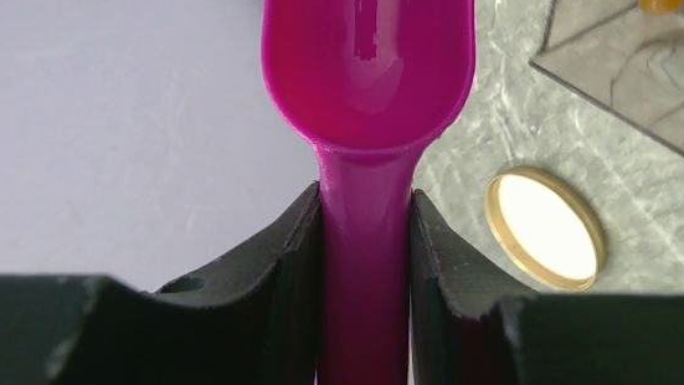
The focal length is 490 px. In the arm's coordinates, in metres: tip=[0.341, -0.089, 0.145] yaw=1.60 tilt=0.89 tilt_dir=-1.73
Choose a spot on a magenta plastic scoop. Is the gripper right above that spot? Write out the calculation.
Magenta plastic scoop: pixel (369, 51)
Going straight down, the gripper lands at: (615, 49)
Gap right in the picture ≈ -0.022 m
Gap up in the picture ≈ 0.034 m
Picture right, in the arm's axes = (cos(yaw), sin(yaw)) = (cos(1.60), sin(1.60)) = (-0.029, 1.000)
Picture up, in the arm's axes = (-sin(yaw), cos(yaw)) = (-1.000, -0.029)
Move = gap right × picture right + gap up × picture up = -0.022 × (-0.029, 1.000) + 0.034 × (-1.000, -0.029) = (-0.033, -0.023) m
Goal = tip + move = (0.341, -0.089) + (-0.033, -0.023) = (0.308, -0.112) m
Length of the move = √((-0.033)² + (-0.023)²) = 0.040 m
Lined up (within 0.02 m)? 0.040 ≥ 0.02, so no
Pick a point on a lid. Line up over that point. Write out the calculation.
Lid: pixel (543, 222)
Going straight down, the gripper lands at: (615, 49)
Gap right in the picture ≈ -0.008 m
Gap up in the picture ≈ -0.131 m
Picture right, in the arm's axes = (cos(yaw), sin(yaw)) = (cos(1.60), sin(1.60)) = (-0.029, 1.000)
Picture up, in the arm's axes = (-sin(yaw), cos(yaw)) = (-1.000, -0.029)
Move = gap right × picture right + gap up × picture up = -0.008 × (-0.029, 1.000) + (-0.131) × (-1.000, -0.029) = (0.131, -0.004) m
Goal = tip + move = (0.341, -0.089) + (0.131, -0.004) = (0.472, -0.093) m
Length of the move = √(0.131² + (-0.004)²) = 0.131 m
Lined up already (within 0.02 m)? 0.131 ≥ 0.02, so no
